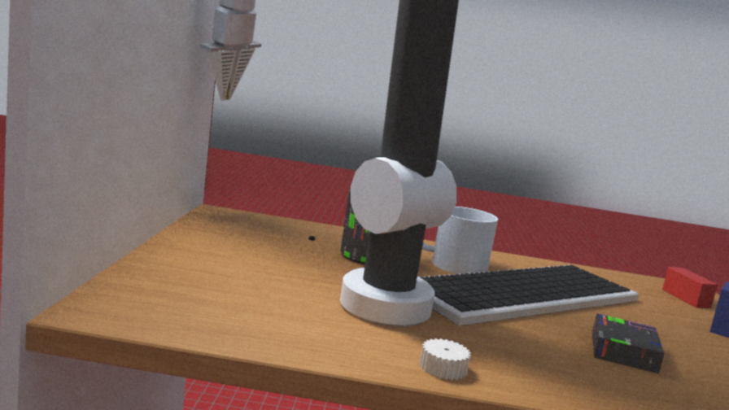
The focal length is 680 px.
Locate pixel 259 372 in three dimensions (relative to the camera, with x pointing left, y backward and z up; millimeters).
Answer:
(102, -656, -163)

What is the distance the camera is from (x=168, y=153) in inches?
39.02

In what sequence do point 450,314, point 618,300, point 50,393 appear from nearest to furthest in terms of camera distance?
point 50,393 → point 450,314 → point 618,300

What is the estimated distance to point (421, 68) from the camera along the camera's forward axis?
0.748 meters

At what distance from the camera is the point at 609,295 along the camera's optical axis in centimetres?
98.2

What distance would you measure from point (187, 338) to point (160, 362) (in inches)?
1.40

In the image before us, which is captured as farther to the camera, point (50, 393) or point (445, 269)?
point (445, 269)

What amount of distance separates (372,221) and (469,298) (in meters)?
0.186

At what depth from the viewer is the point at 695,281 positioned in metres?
1.037

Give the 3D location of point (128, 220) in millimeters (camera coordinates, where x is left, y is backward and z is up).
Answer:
(307, -883, -21)

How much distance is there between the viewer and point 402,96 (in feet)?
2.490

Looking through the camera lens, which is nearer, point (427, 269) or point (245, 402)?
point (427, 269)

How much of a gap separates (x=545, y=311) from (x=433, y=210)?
0.787 feet

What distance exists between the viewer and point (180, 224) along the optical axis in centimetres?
106.0

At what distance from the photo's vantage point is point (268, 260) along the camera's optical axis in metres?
0.954

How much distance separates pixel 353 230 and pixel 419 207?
24.2cm

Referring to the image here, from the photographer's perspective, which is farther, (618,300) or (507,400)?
(618,300)

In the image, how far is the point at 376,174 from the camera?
0.774 metres

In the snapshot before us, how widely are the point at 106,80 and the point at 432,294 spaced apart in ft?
1.472

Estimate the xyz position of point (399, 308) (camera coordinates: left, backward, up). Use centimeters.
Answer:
(-4.0, -78.1, -12.0)

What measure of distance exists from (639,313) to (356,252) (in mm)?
413

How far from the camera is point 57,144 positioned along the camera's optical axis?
668mm

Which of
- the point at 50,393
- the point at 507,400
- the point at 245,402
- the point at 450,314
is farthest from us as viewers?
the point at 245,402
